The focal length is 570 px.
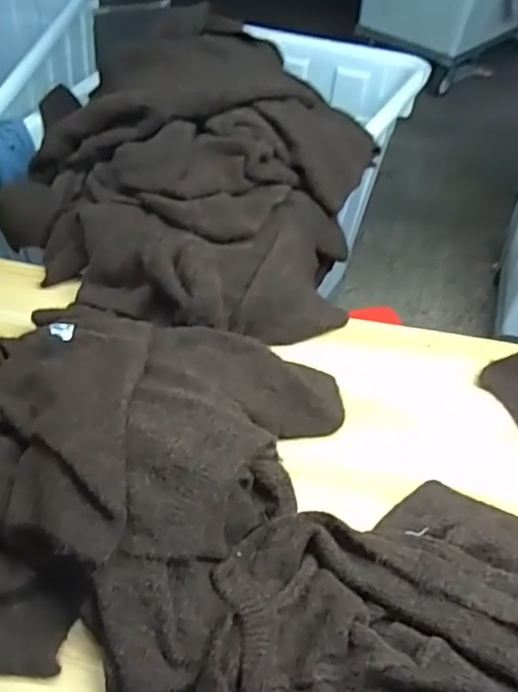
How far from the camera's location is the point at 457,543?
72.0 cm

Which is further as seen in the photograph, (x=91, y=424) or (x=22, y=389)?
(x=22, y=389)

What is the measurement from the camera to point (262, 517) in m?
0.690

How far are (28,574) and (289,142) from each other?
2.859 feet

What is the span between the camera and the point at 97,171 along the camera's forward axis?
45.70 inches

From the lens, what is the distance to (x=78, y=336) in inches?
32.36

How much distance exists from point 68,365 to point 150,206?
38.8cm

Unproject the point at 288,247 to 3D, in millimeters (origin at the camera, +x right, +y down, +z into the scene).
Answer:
(37, -152, 1037)

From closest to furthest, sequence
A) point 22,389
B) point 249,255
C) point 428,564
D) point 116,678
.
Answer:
point 116,678, point 428,564, point 22,389, point 249,255

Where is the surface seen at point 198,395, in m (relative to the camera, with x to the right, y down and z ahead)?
(-0.078, 0.064, 0.717)

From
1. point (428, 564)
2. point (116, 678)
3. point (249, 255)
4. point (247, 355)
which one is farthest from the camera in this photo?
point (249, 255)

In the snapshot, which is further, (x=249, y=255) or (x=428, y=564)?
(x=249, y=255)

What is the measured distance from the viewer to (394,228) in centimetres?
262.5

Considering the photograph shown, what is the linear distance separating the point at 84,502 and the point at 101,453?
6.0cm

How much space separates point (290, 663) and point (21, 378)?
520 millimetres

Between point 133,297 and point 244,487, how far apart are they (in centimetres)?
45.8

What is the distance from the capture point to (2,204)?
1196mm

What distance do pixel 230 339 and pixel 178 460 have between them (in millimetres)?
291

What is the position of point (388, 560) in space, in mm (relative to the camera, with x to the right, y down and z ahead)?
(152, 259, 688)

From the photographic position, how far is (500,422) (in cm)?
94.0

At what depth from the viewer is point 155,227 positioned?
1.043 m

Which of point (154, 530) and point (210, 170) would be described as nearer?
point (154, 530)

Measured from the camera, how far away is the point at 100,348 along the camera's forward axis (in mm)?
781
